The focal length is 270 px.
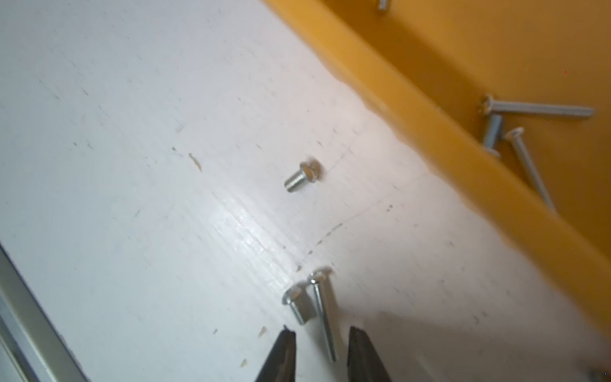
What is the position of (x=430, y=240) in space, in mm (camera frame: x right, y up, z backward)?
(47, -17, -99)

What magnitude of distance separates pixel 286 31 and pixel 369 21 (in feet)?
0.117

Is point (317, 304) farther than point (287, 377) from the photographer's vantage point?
Yes

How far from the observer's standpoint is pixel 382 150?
10.5 cm

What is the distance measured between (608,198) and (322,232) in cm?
9.6

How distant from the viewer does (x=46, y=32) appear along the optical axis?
0.518ft

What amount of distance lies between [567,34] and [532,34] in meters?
0.010

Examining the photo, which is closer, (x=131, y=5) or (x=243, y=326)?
(x=243, y=326)

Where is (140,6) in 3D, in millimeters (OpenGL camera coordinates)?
(-84, 88, -140)

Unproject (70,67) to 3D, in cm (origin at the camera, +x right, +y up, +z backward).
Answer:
(-12.9, 6.3, -15.2)

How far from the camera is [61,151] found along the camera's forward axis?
15.1 cm

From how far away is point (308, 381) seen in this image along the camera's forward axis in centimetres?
10.9

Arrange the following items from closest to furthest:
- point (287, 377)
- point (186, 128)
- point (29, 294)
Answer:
point (287, 377)
point (186, 128)
point (29, 294)

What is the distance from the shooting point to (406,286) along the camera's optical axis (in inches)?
3.97

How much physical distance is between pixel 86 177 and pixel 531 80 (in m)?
0.204

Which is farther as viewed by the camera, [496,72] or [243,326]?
[243,326]

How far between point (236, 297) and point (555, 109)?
0.137 meters

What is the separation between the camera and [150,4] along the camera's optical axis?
0.138 metres

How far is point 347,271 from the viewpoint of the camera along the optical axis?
107 mm

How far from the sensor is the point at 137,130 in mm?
138

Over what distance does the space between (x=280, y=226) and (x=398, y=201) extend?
50 millimetres

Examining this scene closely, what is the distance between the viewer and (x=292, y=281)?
0.113 m

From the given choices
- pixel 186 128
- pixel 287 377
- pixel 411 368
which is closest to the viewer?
pixel 287 377
